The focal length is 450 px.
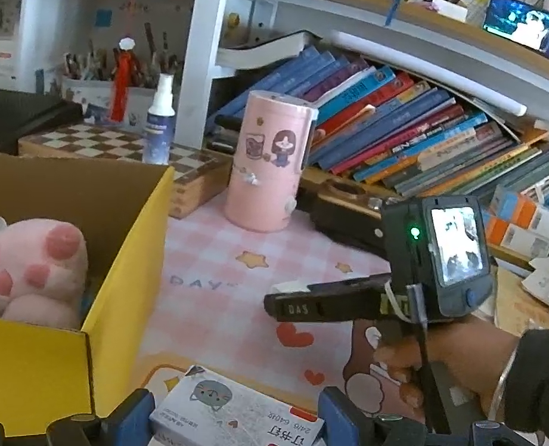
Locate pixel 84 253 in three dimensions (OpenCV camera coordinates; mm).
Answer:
(-121, 17, 266)

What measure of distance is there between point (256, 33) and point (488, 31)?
44.2 centimetres

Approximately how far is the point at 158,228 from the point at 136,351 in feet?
0.30

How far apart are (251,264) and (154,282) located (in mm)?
146

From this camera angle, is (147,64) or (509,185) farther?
(147,64)

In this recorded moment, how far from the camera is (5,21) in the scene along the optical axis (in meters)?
0.94

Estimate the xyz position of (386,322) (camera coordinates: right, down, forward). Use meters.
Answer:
(0.076, 0.065, 0.288)

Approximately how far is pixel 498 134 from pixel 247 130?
388mm

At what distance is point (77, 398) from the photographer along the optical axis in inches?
6.69

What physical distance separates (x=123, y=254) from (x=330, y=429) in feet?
0.45

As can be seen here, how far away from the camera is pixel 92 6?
2.878ft

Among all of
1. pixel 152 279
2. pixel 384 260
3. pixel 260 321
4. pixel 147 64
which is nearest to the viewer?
pixel 152 279

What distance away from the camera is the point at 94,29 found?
90.7cm

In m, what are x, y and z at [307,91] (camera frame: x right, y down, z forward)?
(0.052, -0.203, 0.664)

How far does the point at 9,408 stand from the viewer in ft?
0.56

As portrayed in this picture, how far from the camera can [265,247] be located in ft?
1.67

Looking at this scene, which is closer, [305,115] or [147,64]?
[305,115]

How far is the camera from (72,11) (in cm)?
82.0

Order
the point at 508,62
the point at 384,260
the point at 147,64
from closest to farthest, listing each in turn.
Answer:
the point at 384,260 → the point at 508,62 → the point at 147,64

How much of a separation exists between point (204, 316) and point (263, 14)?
657 mm

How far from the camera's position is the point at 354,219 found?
0.55 m

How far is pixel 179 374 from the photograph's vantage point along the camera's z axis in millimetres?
299

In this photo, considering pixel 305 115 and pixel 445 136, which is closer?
pixel 305 115
